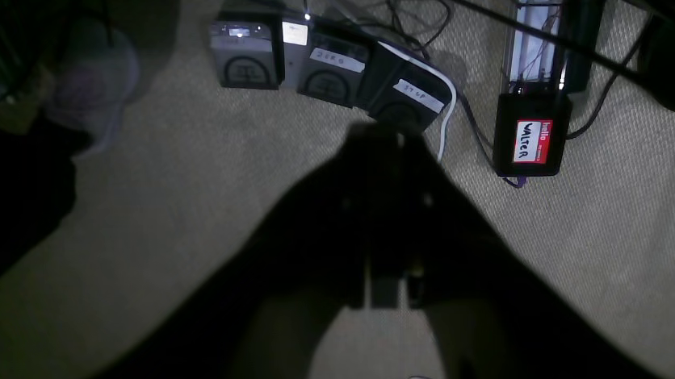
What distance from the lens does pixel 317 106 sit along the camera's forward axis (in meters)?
0.685

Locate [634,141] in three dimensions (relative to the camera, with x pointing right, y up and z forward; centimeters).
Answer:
(46.3, 7.5, 63.8)

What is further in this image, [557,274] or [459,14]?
[557,274]

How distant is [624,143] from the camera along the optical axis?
0.642m

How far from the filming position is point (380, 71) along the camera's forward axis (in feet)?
2.092

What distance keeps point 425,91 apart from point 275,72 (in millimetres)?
224

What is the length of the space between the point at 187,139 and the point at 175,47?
0.155 m

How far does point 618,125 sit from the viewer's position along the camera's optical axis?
0.627m

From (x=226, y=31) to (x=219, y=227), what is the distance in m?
0.373

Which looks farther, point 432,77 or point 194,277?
point 194,277

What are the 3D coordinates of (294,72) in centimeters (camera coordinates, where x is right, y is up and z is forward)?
(-6.4, 17.8, 67.1)

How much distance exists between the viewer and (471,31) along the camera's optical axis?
1.950 ft

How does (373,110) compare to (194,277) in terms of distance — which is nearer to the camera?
(373,110)

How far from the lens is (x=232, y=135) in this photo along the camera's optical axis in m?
0.733

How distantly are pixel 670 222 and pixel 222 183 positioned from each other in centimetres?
78.1

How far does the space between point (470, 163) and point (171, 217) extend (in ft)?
1.813

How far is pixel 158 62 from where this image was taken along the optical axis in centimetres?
68.1

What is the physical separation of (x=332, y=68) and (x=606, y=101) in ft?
1.348

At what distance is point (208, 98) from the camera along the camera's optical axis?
2.311 ft

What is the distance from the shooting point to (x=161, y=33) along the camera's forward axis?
65.5 cm

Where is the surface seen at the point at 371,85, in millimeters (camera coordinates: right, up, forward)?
(52, 158, 652)
